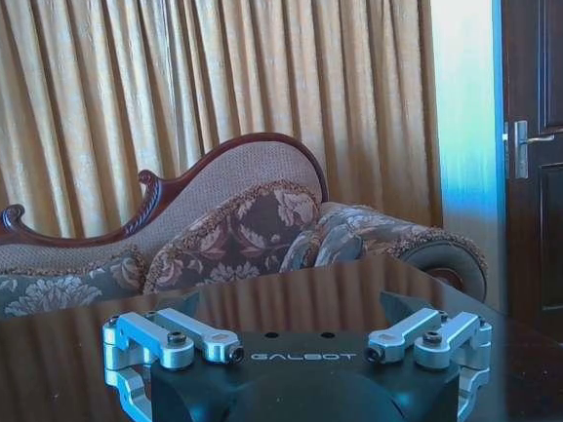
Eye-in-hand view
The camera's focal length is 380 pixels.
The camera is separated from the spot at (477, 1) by 1.68 m.
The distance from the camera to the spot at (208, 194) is 1.68 m.
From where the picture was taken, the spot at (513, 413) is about 0.27 m away.
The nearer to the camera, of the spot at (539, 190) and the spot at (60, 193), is the spot at (539, 190).
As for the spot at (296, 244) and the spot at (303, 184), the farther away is the spot at (303, 184).
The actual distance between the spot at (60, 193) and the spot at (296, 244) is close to 1.50 m.
